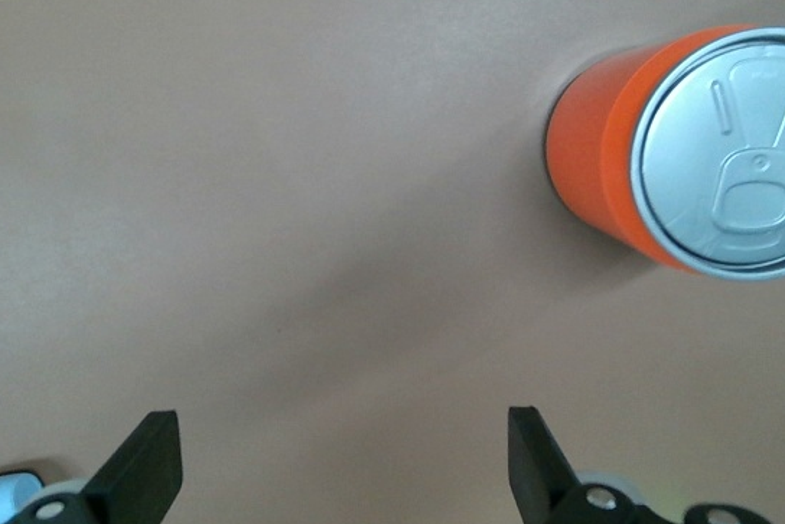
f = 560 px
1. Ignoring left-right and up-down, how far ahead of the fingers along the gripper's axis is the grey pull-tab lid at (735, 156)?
21.5 cm ahead.
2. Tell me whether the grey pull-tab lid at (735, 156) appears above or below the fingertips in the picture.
The grey pull-tab lid at (735, 156) appears above the fingertips in the picture.
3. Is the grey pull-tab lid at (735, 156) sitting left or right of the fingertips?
Right, I think.
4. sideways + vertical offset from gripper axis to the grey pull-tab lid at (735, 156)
Shift 25.0 cm to the right and 7.3 cm up.
